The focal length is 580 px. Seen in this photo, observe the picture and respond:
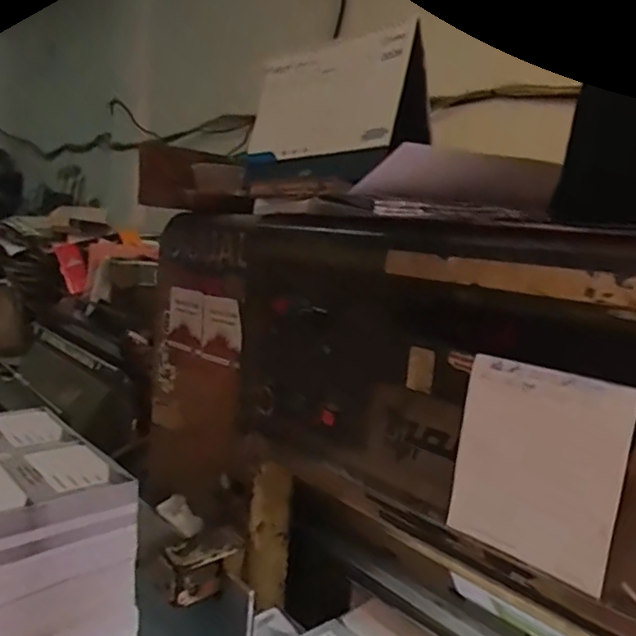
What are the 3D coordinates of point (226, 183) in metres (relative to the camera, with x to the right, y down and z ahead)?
(-0.143, -0.211, 0.910)

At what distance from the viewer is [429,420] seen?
525mm

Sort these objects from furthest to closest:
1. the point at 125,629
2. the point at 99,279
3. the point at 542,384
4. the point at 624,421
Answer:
the point at 99,279 > the point at 125,629 > the point at 542,384 > the point at 624,421

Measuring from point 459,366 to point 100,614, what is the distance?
1.647 ft

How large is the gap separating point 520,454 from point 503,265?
0.494 ft

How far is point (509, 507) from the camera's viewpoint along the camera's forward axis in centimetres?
45.1

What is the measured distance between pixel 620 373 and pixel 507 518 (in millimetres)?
142

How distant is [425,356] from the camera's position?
52.9 centimetres

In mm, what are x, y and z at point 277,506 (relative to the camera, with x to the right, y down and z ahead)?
(-58, 271, 833)

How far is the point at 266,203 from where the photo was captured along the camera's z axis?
0.758 metres

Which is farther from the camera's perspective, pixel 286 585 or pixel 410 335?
pixel 286 585

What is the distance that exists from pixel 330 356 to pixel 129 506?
0.291 meters

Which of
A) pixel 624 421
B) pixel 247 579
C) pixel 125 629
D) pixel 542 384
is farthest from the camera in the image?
pixel 247 579

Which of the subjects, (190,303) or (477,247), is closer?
(477,247)

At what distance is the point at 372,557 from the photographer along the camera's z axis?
2.611 feet

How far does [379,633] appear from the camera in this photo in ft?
2.815

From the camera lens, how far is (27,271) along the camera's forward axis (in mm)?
2386

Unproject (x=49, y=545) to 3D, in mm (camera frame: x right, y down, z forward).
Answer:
(-283, 240, 611)

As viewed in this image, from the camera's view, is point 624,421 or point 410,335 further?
point 410,335

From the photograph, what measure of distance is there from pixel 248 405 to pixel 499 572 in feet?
1.058

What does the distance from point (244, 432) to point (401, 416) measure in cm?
22.5

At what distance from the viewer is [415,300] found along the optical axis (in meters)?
0.551

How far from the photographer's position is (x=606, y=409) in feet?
1.324
